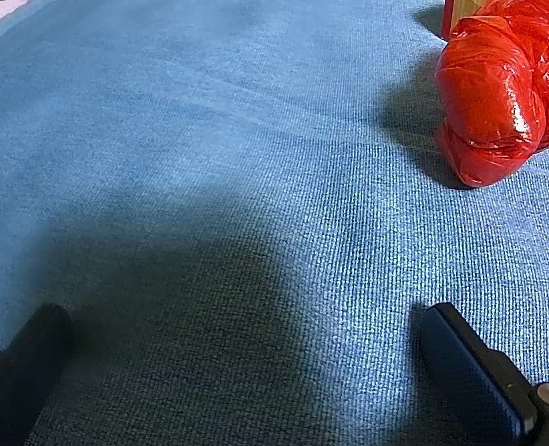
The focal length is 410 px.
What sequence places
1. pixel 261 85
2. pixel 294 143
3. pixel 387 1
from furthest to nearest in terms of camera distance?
pixel 387 1 > pixel 261 85 > pixel 294 143

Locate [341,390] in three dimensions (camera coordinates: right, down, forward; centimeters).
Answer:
(1.8, 4.4, 10.0)

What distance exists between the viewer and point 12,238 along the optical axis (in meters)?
0.130

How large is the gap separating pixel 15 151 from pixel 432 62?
0.227 meters

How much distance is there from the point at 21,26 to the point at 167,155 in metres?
0.257

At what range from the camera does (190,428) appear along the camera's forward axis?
9.3 centimetres

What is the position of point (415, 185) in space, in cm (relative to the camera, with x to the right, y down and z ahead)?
(5.4, -1.3, 14.9)

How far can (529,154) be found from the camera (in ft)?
0.404

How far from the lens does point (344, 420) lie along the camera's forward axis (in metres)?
0.094

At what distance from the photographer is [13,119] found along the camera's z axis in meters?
0.180

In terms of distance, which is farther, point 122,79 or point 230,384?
point 122,79

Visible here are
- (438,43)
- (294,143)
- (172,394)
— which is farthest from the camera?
(438,43)

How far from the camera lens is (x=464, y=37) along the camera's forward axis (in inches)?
4.96

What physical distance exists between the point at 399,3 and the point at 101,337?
0.975ft

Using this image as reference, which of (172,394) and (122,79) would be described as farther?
(122,79)

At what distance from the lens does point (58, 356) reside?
96mm

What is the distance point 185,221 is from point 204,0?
0.730ft

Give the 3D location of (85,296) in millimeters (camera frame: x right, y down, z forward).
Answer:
(-58, 24, 117)

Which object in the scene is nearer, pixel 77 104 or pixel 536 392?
pixel 536 392

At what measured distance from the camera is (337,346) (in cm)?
10.8

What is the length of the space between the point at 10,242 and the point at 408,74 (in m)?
0.205

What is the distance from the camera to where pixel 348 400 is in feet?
0.321

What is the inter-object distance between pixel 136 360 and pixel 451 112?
0.415 feet
